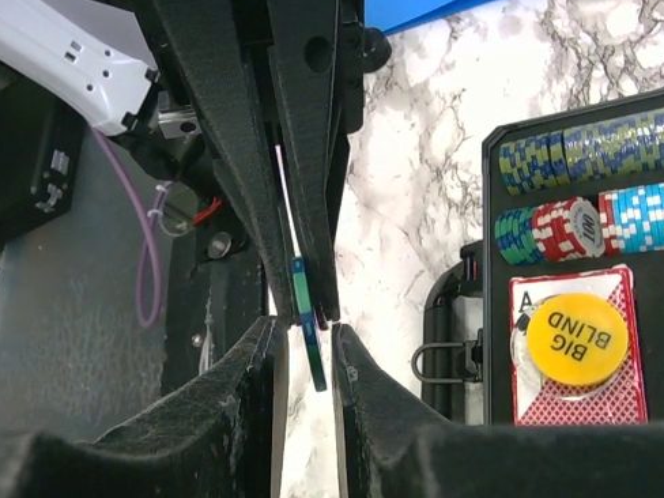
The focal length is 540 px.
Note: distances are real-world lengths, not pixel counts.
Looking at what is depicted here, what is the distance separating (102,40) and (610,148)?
0.400 m

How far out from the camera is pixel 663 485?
0.031 metres

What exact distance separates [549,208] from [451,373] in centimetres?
12.6

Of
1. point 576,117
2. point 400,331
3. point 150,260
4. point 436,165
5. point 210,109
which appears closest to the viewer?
point 210,109

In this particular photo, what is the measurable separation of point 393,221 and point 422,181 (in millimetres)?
42

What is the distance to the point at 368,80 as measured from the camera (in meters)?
0.552

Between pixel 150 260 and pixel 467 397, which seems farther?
pixel 150 260

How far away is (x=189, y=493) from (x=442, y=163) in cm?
42.6

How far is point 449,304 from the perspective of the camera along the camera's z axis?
0.389 metres

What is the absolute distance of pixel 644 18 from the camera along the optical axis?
41.8 cm

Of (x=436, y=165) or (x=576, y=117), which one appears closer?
(x=576, y=117)

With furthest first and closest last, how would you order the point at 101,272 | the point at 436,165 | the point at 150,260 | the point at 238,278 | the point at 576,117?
the point at 101,272 → the point at 150,260 → the point at 238,278 → the point at 436,165 → the point at 576,117

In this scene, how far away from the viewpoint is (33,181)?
2.382 feet

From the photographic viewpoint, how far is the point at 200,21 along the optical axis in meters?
0.141

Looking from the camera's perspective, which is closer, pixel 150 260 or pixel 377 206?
pixel 377 206

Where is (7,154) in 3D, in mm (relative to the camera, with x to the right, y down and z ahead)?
(-493, -144, 802)

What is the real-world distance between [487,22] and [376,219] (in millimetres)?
213

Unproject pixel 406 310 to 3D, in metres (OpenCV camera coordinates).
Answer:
(0.059, 0.050, 0.426)

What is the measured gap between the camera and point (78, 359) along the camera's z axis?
2.035 feet

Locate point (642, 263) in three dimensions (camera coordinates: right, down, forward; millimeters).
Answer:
(175, 8, 300)

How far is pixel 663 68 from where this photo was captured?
0.394 metres

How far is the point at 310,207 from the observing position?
0.516 feet

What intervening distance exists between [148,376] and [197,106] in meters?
0.453
